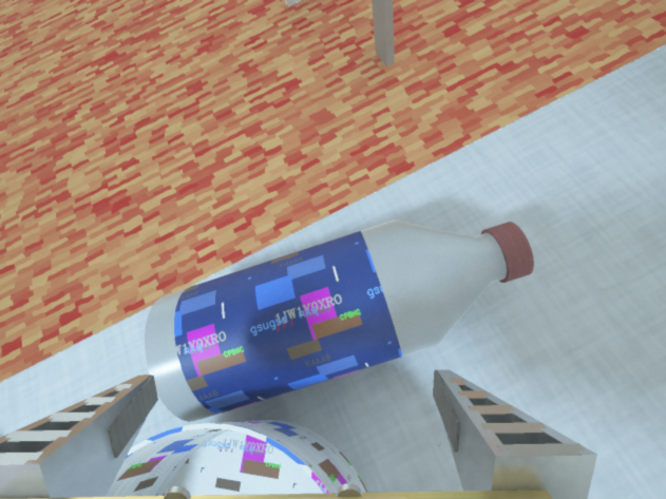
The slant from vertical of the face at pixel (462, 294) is 35°.
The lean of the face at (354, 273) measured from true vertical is 87°.
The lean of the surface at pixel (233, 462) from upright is 90°.
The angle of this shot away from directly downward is 25°.
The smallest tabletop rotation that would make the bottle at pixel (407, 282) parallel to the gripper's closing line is 15°.
